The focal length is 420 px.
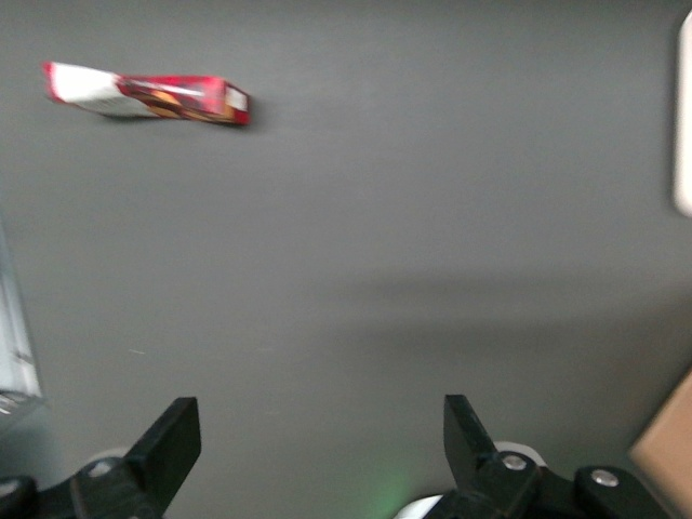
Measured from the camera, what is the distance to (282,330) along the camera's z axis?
65.3cm

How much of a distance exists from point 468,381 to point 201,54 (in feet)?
2.01

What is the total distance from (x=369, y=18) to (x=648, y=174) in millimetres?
431

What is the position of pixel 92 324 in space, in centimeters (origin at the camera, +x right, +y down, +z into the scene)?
(-41.2, 9.6, 66.7)

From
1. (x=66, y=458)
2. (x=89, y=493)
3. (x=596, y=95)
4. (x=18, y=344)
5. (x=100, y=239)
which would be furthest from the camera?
(x=66, y=458)

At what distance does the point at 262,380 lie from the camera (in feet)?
2.21

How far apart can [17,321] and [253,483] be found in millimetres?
471

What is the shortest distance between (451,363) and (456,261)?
164 millimetres

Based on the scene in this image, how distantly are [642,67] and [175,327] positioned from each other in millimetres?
753

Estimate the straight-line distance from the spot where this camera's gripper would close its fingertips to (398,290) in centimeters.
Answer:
47.2

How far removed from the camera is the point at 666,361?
2.072ft

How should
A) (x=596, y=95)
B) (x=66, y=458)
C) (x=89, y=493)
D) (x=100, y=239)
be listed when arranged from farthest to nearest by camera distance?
(x=66, y=458) > (x=100, y=239) > (x=596, y=95) > (x=89, y=493)

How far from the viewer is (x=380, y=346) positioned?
25.61 inches

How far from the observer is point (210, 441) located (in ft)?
2.32

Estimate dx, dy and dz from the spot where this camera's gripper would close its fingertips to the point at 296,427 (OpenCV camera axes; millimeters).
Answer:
(-75, 217, 530)

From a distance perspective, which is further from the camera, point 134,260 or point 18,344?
point 18,344

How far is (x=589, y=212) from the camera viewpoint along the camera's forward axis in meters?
0.58

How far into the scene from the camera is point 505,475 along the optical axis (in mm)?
99

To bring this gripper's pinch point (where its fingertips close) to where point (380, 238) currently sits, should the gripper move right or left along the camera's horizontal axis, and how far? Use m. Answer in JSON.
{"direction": "right", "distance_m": 0.057}

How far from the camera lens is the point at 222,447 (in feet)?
2.33

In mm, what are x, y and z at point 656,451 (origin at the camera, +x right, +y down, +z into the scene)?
(463, 281, 629)

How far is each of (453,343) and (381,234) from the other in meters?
0.20

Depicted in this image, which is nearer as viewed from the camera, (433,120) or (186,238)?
(433,120)

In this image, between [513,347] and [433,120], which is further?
[513,347]

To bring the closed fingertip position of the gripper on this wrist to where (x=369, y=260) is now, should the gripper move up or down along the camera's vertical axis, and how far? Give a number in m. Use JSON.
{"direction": "up", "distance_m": 0.060}

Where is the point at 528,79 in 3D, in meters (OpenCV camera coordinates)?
(0.236, -0.245, 0.550)

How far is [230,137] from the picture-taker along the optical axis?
1.924 ft
